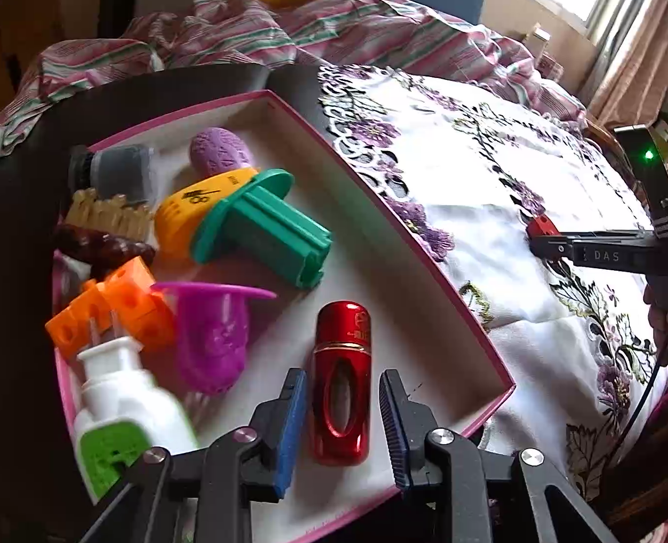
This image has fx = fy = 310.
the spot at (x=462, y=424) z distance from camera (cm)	12
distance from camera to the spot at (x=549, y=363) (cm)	16
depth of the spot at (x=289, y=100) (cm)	31
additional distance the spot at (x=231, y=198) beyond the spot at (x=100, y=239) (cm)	4
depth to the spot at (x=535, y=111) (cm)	49
